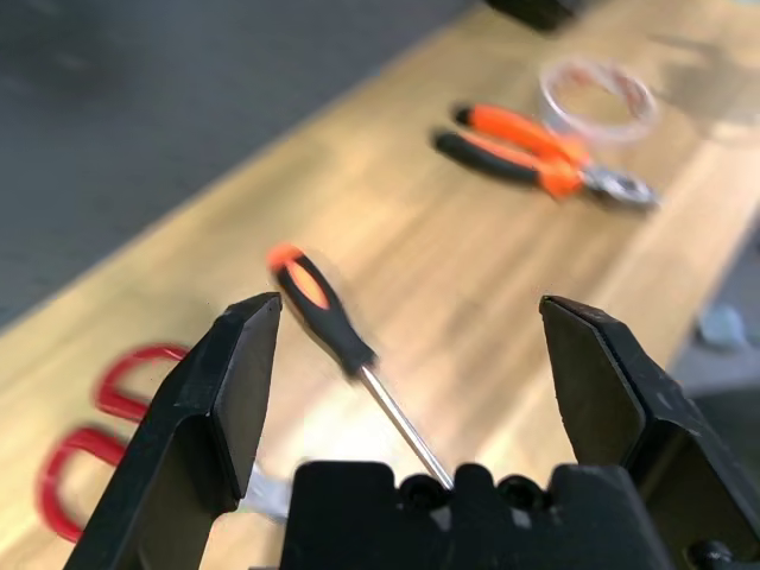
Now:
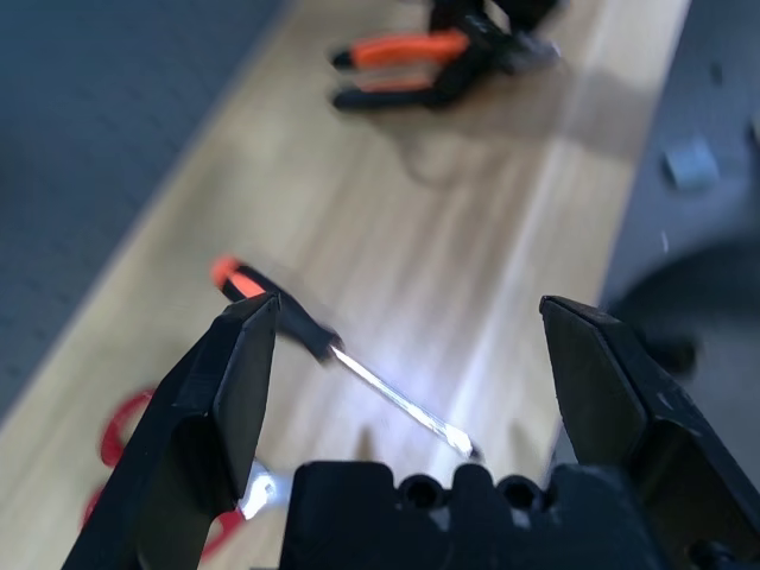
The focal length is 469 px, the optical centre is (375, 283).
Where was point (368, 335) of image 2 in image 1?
[405, 368]
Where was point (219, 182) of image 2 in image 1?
[302, 175]
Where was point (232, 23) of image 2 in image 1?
[366, 41]
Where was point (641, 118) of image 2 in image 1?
[727, 251]
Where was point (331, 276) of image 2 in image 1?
[385, 298]
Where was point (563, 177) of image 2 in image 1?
[638, 280]
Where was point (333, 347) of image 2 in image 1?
[364, 367]
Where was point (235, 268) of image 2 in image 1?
[295, 258]
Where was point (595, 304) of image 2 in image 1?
hidden
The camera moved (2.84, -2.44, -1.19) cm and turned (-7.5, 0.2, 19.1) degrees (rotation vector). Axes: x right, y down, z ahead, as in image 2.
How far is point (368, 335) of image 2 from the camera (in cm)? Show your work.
In image 1: (405, 368)
Lens distortion: small
Without the rotation = (405, 368) rotated by (7.5, -0.2, -19.1) degrees = (419, 293)
Parallax in x = 419 − 368 = 51 px
Pixels from centre = 419 − 375 = 44 px
Depth = (focal length × move right − pixels from centre × move ahead) ÷ parallax = (469 × 2.84 − 44 × (-1.19)) ÷ 51 = (1331.96 − (-52.36)) ÷ 51 = 1384.32 ÷ 51 = 27.1 cm
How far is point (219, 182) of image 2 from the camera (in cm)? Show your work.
In image 1: (302, 175)
Lens distortion: small
Without the rotation = (302, 175) rotated by (7.5, -0.2, -19.1) degrees = (255, 141)
Parallax in y = 141 − 182 = -41 px
Pixels from centre = 141 − 283 = -142 px
Depth = (focal length × move down − pixels from centre × move ahead) ÷ parallax = (469 × (-2.44) − (-142) × (-1.19)) ÷ (-41) = (-1144.36 − 168.98) ÷ (-41) = -1313.34 ÷ (-41) = 32.0 cm
